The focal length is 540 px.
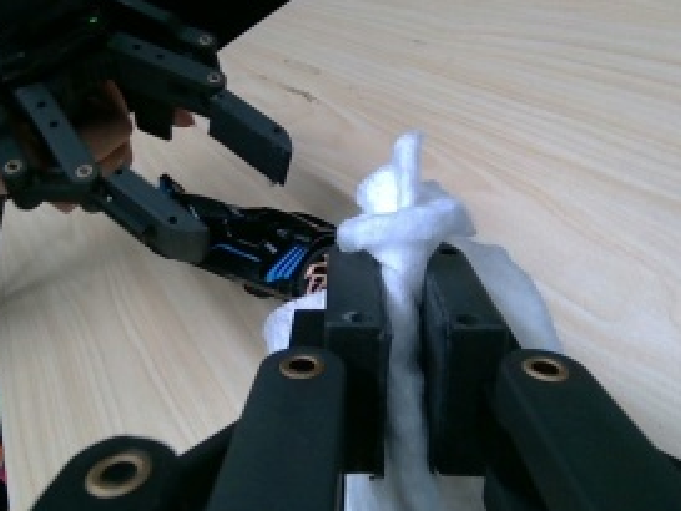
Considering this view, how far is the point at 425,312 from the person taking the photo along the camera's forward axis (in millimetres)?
89

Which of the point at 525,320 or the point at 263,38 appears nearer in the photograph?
the point at 525,320

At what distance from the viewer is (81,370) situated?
28.5 cm

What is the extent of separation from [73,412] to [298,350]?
239 millimetres

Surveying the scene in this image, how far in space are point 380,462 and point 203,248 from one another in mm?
125

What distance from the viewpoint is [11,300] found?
1.196ft

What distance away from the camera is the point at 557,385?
0.07 metres

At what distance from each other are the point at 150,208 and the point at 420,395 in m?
0.13

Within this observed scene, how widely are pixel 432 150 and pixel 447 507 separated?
0.760ft

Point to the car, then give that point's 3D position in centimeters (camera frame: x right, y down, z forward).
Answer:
(258, 248), at (-3.3, -0.3, 21.6)

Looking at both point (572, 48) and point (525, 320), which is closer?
point (525, 320)

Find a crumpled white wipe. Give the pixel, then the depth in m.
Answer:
(402, 223), 0.098 m

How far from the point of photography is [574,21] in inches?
12.56

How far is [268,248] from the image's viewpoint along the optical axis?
0.21 m

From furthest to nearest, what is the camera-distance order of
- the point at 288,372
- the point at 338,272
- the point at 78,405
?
the point at 78,405 → the point at 338,272 → the point at 288,372

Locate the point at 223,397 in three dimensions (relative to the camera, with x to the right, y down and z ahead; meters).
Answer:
(-0.051, 0.061, 0.235)

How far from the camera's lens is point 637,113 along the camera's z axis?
249 mm

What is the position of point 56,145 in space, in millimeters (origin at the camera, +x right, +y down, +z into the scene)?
(-100, -38, 187)

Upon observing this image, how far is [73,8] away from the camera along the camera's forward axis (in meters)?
0.20
